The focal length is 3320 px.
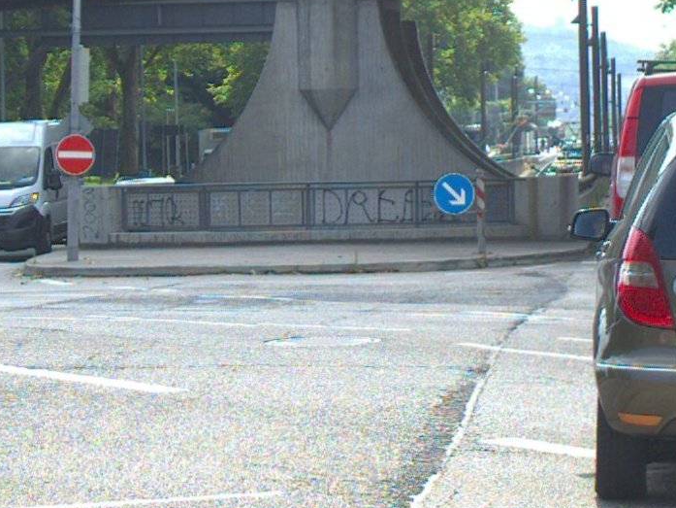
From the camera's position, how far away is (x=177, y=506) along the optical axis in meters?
14.3

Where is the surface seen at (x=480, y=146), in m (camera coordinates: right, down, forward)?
(2.55, -1.92, 59.72)

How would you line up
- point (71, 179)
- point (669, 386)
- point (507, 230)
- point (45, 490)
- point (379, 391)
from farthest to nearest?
point (71, 179) → point (507, 230) → point (379, 391) → point (45, 490) → point (669, 386)

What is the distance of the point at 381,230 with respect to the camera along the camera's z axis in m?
55.9

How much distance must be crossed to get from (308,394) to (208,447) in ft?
8.62

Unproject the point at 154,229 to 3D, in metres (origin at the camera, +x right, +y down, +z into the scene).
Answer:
(-3.18, -0.41, 57.45)

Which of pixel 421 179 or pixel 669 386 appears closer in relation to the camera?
pixel 669 386

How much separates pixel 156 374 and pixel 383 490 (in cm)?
599

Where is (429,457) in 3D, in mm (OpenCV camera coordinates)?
(445, 982, 16294)

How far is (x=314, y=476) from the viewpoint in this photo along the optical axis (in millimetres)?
15450

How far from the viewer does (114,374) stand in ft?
68.4

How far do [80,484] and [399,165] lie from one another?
44.8 m

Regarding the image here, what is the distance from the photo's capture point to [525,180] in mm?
59605

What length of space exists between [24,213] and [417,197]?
7.43m

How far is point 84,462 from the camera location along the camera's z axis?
16.0 meters

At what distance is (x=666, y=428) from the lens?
44.0 feet

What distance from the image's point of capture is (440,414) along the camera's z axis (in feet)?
60.1

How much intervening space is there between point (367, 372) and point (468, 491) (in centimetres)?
608

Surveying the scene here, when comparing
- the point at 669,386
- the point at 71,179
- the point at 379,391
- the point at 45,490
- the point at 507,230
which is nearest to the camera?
the point at 669,386

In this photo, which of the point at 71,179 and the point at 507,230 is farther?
the point at 71,179

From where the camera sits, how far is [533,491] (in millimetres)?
14912

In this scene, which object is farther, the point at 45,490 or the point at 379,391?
the point at 379,391

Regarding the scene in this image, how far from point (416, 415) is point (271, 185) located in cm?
3822
